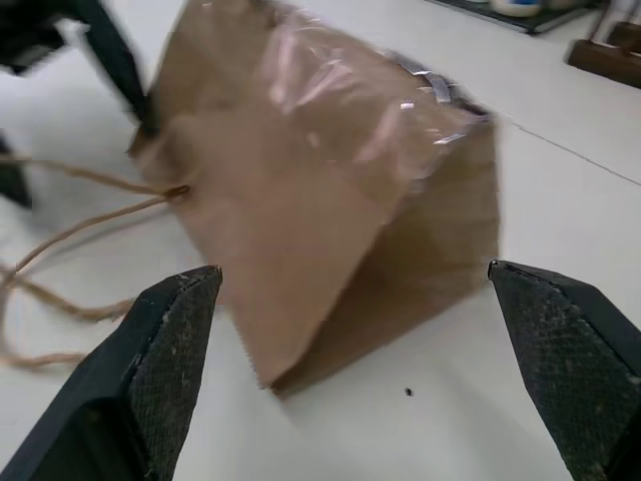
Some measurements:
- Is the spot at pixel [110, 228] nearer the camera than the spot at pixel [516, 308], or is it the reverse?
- the spot at pixel [516, 308]
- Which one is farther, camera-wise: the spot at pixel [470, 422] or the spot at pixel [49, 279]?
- Probably the spot at pixel [49, 279].
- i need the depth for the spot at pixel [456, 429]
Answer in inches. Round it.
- It's 5 in away.
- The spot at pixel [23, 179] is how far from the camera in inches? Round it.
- Somewhere near 8 in.
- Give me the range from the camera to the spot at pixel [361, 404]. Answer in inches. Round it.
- Depth: 6 in.
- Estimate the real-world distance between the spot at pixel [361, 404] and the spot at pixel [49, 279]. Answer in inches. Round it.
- Around 6 in.
